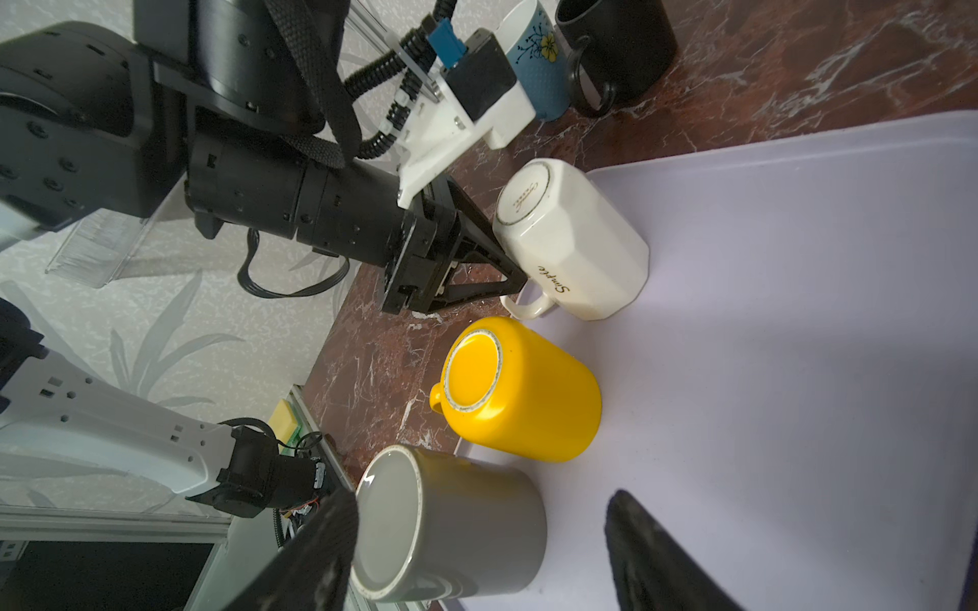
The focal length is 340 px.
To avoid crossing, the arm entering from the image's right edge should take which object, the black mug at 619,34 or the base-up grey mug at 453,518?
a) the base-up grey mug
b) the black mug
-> b) the black mug
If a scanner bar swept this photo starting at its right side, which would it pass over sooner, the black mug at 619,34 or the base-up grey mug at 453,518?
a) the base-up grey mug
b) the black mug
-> b) the black mug
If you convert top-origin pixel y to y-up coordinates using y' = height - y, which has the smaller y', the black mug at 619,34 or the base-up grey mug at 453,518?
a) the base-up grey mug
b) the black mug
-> a) the base-up grey mug
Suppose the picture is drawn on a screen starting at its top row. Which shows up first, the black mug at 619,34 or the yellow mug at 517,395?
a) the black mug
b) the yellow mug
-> a) the black mug
